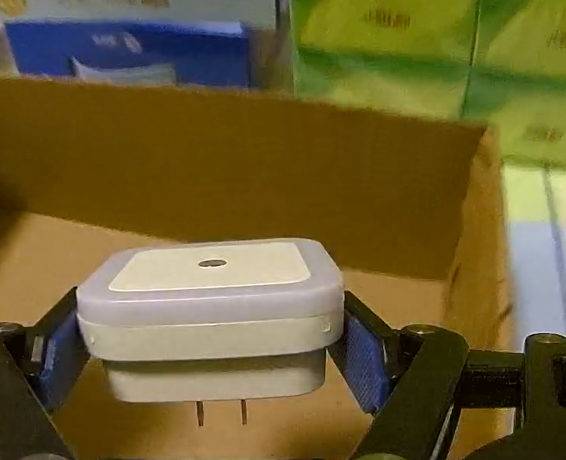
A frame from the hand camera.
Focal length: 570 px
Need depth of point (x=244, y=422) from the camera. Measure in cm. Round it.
That's 30 centimeters.
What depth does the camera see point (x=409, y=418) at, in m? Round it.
Its depth is about 0.07 meters.
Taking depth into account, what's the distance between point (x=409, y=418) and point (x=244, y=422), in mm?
243 millimeters or so.
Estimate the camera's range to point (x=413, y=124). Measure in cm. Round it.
About 27 centimeters from the camera.
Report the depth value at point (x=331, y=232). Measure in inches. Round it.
Close to 14 inches.
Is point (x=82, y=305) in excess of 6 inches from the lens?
No.
